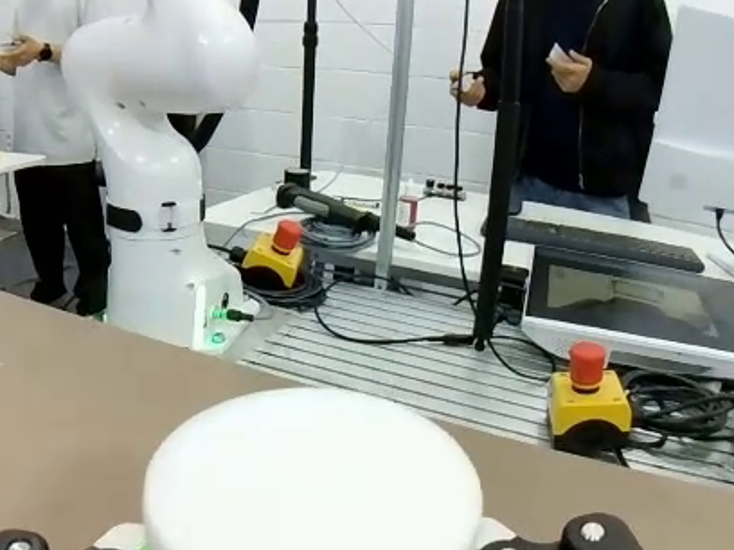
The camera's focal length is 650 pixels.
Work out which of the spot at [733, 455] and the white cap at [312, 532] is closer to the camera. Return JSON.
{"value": "white cap at [312, 532]"}
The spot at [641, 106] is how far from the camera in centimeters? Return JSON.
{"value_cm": 138.7}
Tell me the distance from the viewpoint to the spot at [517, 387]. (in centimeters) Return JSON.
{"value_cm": 74.4}
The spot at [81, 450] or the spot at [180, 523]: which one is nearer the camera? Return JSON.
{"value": "spot at [180, 523]"}
